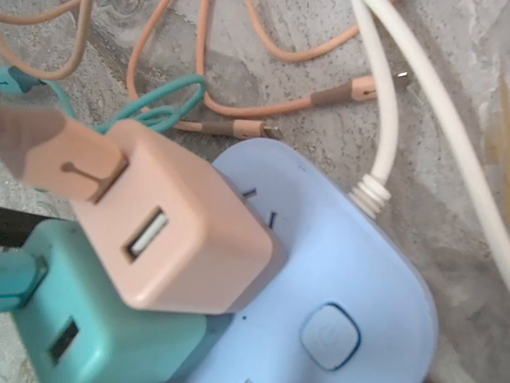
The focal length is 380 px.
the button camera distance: 108 millimeters
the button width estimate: 15 millimeters
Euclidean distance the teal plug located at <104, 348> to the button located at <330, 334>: 57 millimeters
